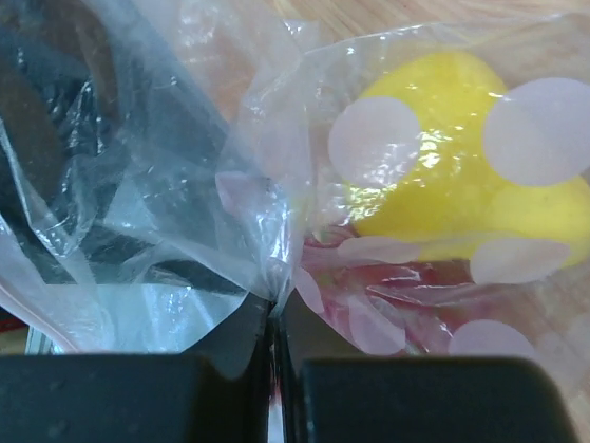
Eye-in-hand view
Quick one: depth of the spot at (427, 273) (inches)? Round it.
7 in
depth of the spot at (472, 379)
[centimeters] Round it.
3 cm
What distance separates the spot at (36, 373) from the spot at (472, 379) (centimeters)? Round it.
3 cm
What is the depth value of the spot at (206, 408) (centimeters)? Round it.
4 cm
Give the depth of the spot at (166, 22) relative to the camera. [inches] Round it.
10 in
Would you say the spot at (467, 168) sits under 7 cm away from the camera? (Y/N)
N
